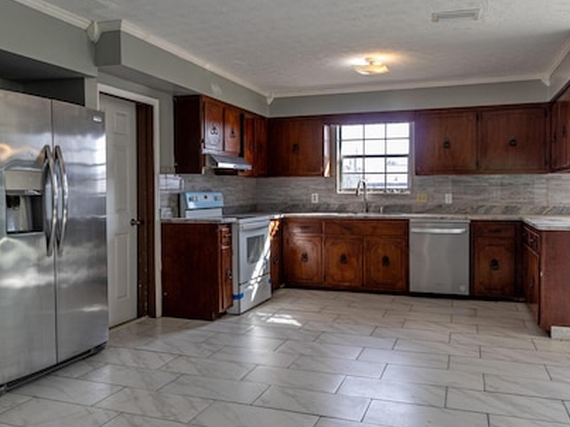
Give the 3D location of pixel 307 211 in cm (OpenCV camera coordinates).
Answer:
(28, -3, 700)

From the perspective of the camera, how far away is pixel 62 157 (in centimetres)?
345

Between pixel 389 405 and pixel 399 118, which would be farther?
pixel 399 118

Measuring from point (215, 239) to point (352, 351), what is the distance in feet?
5.25

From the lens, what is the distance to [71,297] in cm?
358

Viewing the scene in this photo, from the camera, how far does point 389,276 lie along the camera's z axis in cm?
613

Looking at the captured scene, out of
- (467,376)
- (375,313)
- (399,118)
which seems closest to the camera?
(467,376)

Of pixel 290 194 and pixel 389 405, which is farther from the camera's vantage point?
pixel 290 194

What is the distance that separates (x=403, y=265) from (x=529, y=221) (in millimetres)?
1565

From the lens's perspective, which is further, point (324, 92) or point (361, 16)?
point (324, 92)

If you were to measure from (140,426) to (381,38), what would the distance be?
11.0 ft

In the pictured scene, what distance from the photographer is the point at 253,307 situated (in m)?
5.45

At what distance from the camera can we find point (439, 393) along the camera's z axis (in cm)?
317

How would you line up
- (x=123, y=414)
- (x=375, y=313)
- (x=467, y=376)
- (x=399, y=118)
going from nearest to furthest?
(x=123, y=414) → (x=467, y=376) → (x=375, y=313) → (x=399, y=118)

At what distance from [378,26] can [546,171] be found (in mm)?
2998

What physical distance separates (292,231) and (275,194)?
2.78 ft

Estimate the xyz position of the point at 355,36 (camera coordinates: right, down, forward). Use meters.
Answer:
(0.56, -1.41, 4.34)

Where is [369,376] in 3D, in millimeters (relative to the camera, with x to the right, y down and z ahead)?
(528, 1020, 3449)

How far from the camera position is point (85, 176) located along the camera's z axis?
145 inches

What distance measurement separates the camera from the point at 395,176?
22.0 feet

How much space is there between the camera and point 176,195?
17.3 ft

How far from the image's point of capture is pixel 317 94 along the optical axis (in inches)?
265

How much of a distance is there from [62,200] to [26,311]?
717 millimetres
